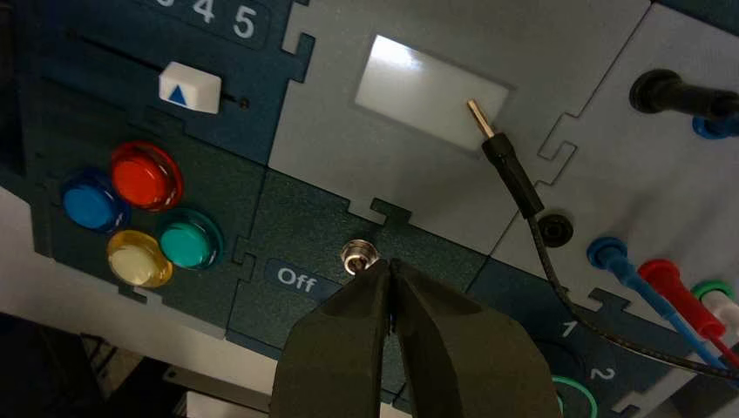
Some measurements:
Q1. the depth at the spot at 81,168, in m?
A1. 0.168 m from the camera.

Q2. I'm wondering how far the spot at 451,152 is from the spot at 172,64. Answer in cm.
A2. Around 10.7 cm.

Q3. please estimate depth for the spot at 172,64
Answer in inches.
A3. It's 5.3 in away.

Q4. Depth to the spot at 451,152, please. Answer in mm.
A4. It's about 138 mm away.

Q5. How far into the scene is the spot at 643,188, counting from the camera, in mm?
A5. 133 mm or so.

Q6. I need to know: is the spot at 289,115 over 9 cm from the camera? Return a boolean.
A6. true

